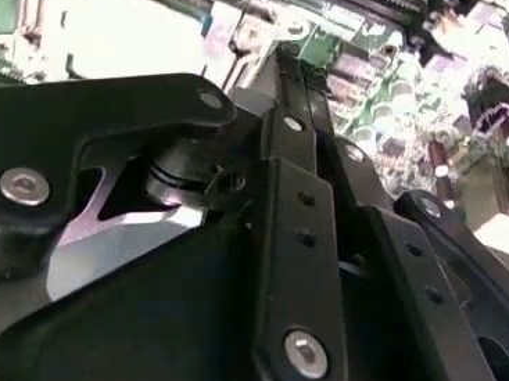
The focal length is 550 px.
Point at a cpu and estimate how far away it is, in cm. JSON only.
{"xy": [131, 31], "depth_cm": 18.2}
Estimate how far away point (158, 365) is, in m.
0.061
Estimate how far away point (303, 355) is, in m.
0.062
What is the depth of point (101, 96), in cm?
9.7
